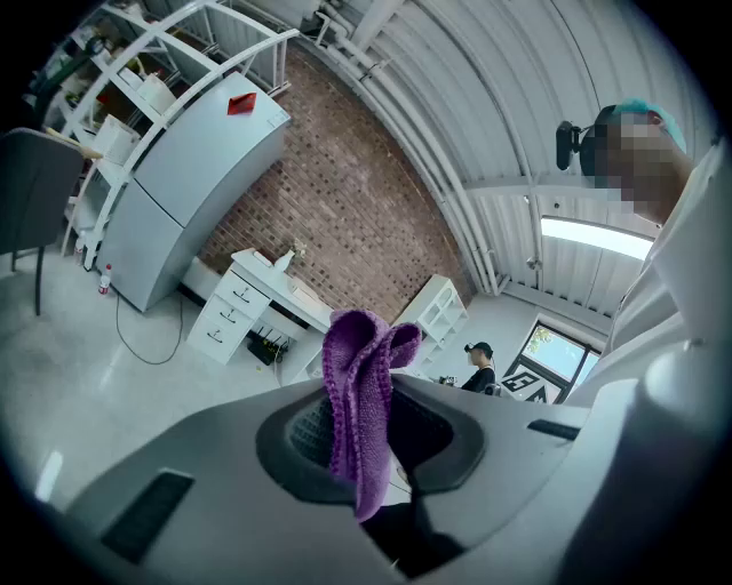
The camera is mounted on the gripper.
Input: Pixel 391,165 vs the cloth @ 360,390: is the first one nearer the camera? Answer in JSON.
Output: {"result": false}
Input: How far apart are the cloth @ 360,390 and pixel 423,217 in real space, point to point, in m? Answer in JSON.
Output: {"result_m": 2.37}
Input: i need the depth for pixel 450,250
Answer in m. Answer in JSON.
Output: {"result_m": 2.46}
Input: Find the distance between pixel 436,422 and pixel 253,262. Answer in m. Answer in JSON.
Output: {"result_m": 1.35}
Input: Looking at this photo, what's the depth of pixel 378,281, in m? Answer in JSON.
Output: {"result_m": 2.11}
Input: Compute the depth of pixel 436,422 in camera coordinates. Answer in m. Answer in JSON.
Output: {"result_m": 0.06}
